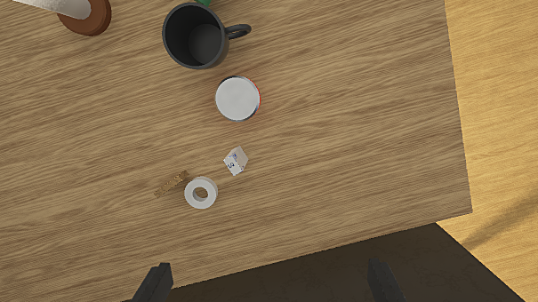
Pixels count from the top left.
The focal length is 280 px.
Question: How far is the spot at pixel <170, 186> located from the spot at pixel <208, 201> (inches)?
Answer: 3.2

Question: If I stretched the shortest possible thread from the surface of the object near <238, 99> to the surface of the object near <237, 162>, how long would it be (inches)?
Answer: 2.0

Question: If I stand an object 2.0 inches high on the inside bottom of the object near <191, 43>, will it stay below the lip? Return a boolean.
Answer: True

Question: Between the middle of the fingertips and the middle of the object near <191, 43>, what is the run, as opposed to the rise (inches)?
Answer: 8.7

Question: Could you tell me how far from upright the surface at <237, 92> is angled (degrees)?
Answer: 90

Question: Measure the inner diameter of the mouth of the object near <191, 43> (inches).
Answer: 3.5

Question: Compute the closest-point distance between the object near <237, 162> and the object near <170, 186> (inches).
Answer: 4.1

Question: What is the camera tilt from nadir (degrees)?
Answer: 13

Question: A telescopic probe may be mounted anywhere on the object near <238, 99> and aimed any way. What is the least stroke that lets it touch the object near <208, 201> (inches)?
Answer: 5.3

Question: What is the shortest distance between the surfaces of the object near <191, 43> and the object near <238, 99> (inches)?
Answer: 1.0

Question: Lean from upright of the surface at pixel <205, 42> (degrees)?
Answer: 90

